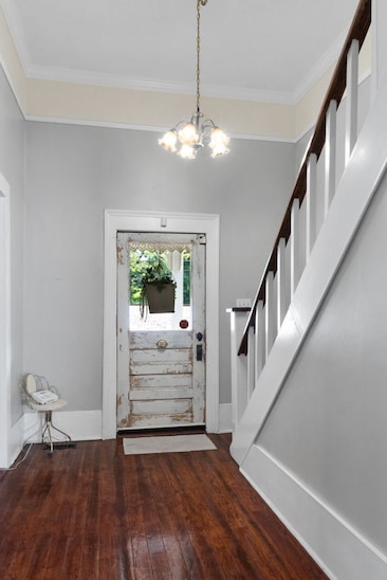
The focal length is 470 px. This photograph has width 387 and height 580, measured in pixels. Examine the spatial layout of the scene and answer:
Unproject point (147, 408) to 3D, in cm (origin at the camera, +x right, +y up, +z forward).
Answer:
(-47, -122, 474)

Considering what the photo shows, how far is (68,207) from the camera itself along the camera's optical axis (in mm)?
4600

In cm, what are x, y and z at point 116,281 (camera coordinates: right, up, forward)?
(-77, 8, 468)

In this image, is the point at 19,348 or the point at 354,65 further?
the point at 19,348

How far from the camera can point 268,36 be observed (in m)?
4.05

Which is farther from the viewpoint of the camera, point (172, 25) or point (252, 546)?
point (172, 25)

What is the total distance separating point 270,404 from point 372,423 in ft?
3.85

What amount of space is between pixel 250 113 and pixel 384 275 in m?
3.68

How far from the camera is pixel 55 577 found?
7.03 feet

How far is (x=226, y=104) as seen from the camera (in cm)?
500

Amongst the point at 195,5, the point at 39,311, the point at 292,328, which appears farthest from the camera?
the point at 39,311

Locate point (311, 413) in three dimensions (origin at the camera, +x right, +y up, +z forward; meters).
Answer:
(0.64, -0.67, 2.48)

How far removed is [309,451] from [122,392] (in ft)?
8.47

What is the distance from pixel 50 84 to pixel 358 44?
3303 millimetres

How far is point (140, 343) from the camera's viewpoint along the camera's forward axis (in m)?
4.75

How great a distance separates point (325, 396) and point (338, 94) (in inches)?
60.6

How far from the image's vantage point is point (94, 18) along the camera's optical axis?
3803mm

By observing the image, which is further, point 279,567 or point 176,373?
point 176,373

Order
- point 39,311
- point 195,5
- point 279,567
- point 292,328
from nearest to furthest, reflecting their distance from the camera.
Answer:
point 279,567, point 292,328, point 195,5, point 39,311

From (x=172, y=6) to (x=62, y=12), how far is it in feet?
2.78

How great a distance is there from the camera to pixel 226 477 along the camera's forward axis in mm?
3456

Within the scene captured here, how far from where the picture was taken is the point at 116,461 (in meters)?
3.85

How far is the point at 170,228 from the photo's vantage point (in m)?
4.79
